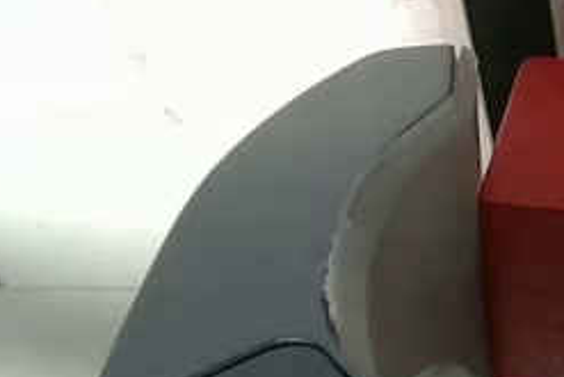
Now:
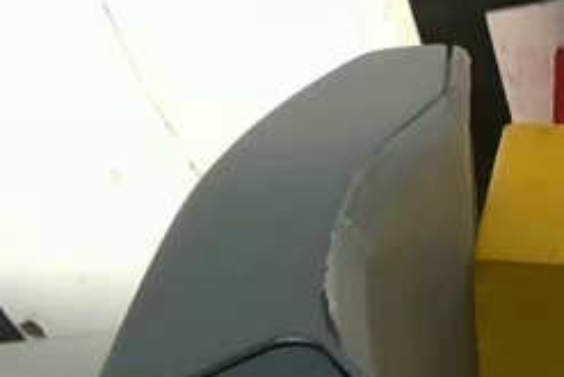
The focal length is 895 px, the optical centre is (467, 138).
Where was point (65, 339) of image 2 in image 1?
[22, 290]
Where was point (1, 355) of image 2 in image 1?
out of view
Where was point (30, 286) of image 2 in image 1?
out of view
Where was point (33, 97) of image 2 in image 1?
out of view
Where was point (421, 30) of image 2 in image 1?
out of view
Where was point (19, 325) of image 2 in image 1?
out of view
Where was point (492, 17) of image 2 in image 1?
out of view
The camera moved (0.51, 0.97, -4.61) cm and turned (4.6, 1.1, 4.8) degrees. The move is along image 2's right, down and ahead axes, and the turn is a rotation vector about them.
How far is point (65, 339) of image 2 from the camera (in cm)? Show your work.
Match in image 1: (22, 290)
Lens distortion: small
Without the rotation = (22, 290) rotated by (-4.6, -1.1, -4.8) degrees = (9, 406)
Shift in y = 406 - 339 = 67 px
Pixels from centre = 406 - 138 = 268 px
Depth = (focal length * move down - pixels from centre * move ahead) / shift = (895 * 0.97 - 268 * (-4.61)) / 67 = (868.15 - (-1235.48)) / 67 = 2103.63 / 67 = 31.4 cm
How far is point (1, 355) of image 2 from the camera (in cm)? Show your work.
Match in image 1: out of view, so can't triangulate
Depth by eye ≈ 31.6 cm
